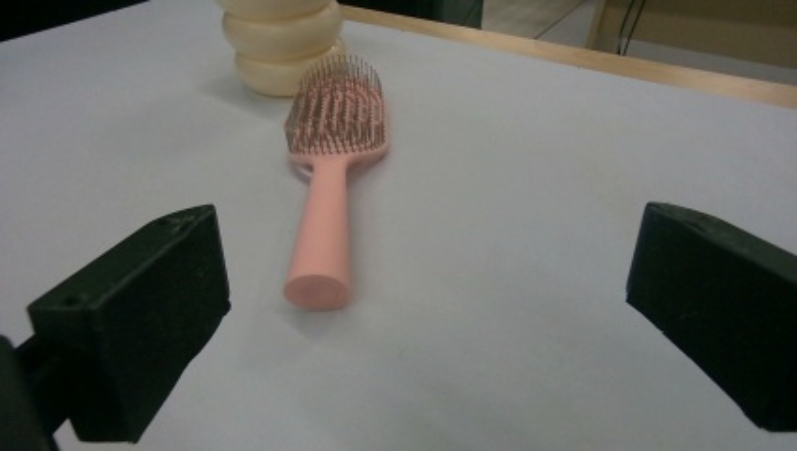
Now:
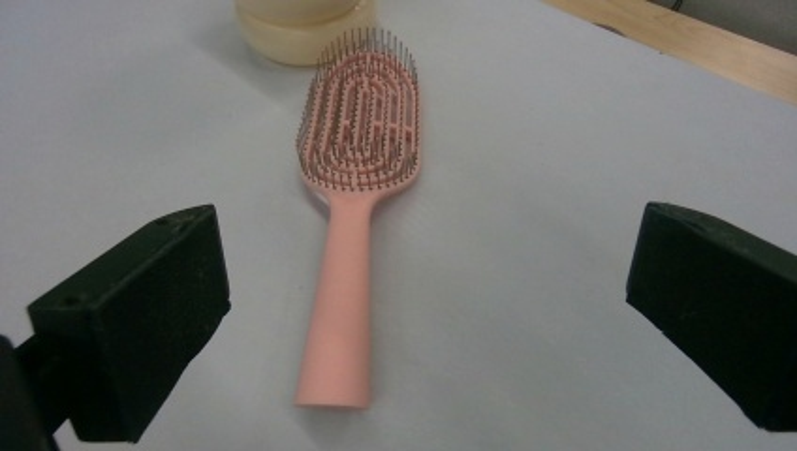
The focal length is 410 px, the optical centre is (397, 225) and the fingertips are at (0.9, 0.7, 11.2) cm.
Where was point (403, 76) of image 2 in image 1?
[370, 90]
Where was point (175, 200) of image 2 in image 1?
[179, 197]
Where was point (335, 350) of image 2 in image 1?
[318, 243]
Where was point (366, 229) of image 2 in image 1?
[343, 180]
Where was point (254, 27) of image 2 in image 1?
[248, 67]
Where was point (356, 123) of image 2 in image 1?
[333, 118]
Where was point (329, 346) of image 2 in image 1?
[314, 240]
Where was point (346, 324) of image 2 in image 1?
[327, 229]
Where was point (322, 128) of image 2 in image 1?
[306, 122]
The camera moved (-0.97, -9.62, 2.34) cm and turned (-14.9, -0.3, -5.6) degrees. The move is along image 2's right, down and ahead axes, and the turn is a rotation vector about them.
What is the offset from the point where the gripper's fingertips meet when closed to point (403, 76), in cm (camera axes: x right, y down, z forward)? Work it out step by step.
In image 1: (370, 90)
Lens distortion: small
Without the rotation = (370, 90) rotated by (14.9, 0.3, 5.6) degrees = (389, -45)
Shift in y = -45 − 76 = -121 px
Pixels from centre = -45 − 225 = -270 px
Depth = (focal length × move down − pixels from centre × move ahead) / shift = (410 × (-9.62) − (-270) × 2.34) / (-121) = (-3944.2 − (-631.8)) / (-121) = -3312.4 / (-121) = 27.4 cm
Right of the camera = (x − centre x) × depth / focal length = (403 − 397) × 27.4 / 410 = 0.4 cm
Down from the camera = (y − centre y) × depth / focal length = (76 − 225) × 27.4 / 410 = -10.0 cm
Offset = (right, down, depth) − fingertips = (0.4, -10.0, 27.4) − (0.9, 0.7, 11.2) = (-0.5, -10.7, 16.2) cm
Would the fingertips close on that exact spot? no
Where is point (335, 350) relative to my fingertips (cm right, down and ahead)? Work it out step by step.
In image 1: (318, 243)
Lens distortion: small
Without the rotation = (318, 243) rotated by (14.9, 0.3, 5.6) degrees = (322, 127)
Shift in y = 127 − 350 = -223 px
Pixels from centre = 127 − 225 = -98 px
Depth = (focal length × move down − pixels from centre × move ahead) / shift = (410 × (-9.62) − (-98) × 2.34) / (-223) = (-3944.2 − (-229.32)) / (-223) = -3714.88 / (-223) = 16.7 cm
Right of the camera = (x − centre x) × depth / focal length = (335 − 397) × 16.7 / 410 = -2.5 cm
Down from the camera = (y − centre y) × depth / focal length = (350 − 225) × 16.7 / 410 = 5.1 cm
Offset = (right, down, depth) − fingertips = (-2.5, 5.1, 16.7) − (0.9, 0.7, 11.2) = (-3.4, 4.4, 5.5) cm
Would the fingertips close on that exact spot? no
